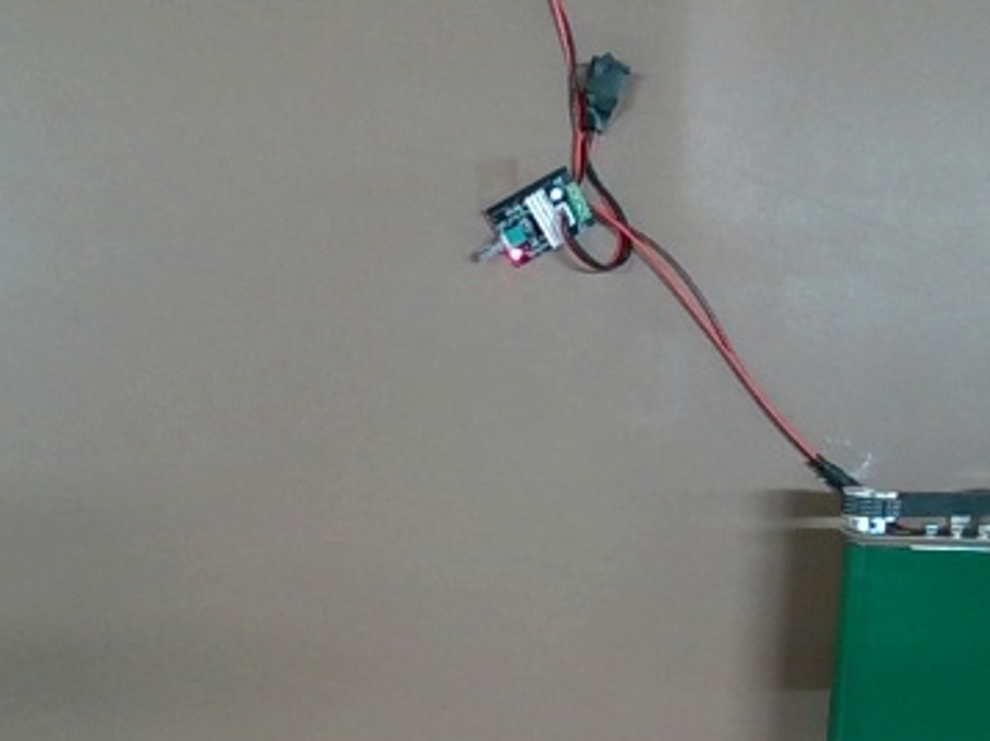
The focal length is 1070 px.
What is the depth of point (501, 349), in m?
0.590
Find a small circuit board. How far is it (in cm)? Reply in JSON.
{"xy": [543, 214], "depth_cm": 57.0}
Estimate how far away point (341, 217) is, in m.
0.575
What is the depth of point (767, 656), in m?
0.622
